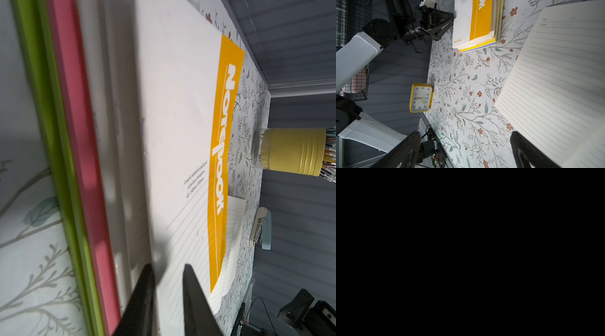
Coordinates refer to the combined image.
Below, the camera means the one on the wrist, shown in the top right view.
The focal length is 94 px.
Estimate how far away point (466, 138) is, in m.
0.305
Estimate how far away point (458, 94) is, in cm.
35.1
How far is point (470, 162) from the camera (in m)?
0.284
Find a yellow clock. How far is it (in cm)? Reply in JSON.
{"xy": [421, 97], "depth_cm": 51.0}
